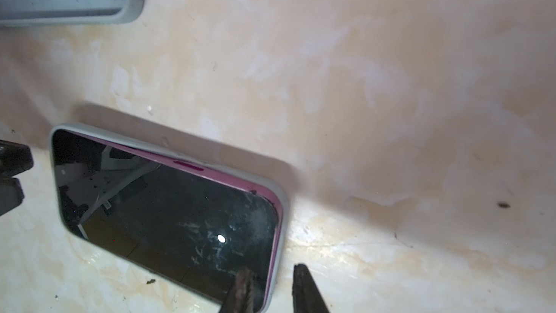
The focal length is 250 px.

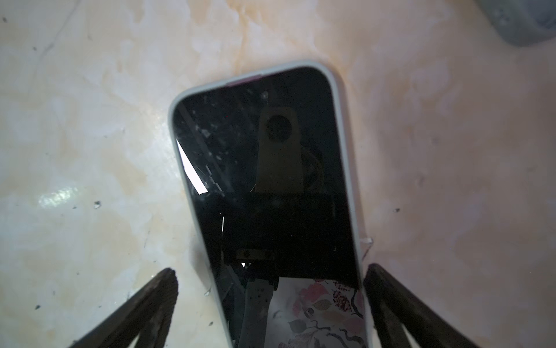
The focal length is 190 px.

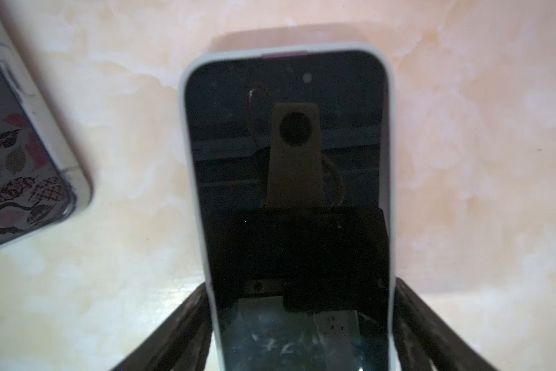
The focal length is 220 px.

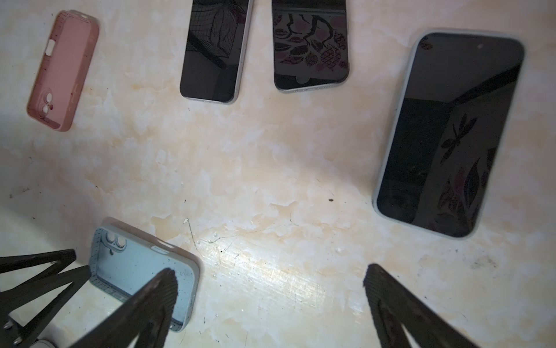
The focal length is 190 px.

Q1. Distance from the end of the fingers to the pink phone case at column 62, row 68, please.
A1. about 390mm

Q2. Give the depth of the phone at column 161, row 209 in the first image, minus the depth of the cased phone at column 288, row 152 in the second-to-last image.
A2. 63mm

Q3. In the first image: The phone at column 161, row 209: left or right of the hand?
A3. left

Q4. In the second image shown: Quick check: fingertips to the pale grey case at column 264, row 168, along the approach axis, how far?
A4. about 20mm

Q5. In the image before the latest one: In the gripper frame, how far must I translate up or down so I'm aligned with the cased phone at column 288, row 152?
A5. 57mm up

